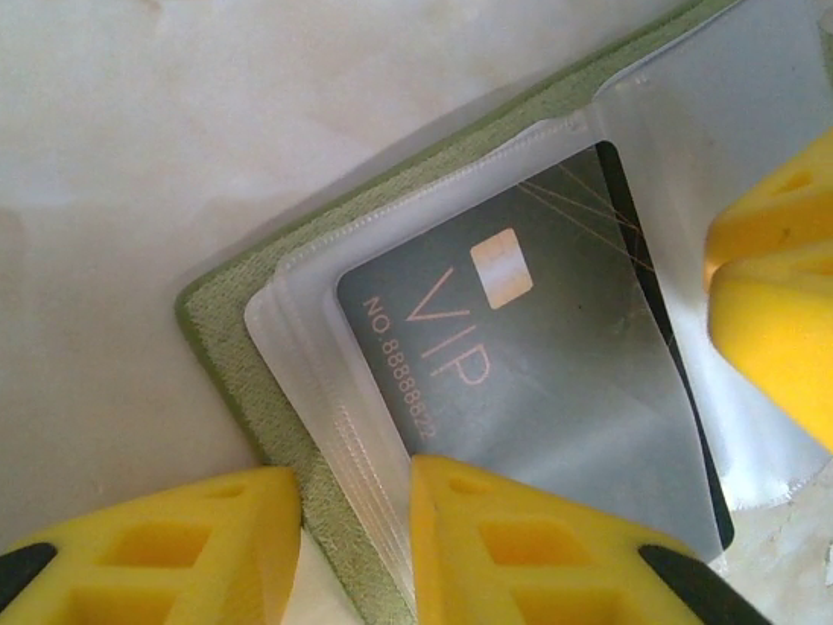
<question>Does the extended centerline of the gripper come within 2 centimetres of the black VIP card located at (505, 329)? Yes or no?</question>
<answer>No</answer>
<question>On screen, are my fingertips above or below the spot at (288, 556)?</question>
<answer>The fingertips appear above the spot at (288, 556) in the picture.</answer>
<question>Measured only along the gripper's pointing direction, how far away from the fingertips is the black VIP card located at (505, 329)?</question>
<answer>0.016 metres more.</answer>
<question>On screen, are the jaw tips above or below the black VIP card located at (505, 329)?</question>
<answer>In the picture, the jaw tips are below the black VIP card located at (505, 329).</answer>
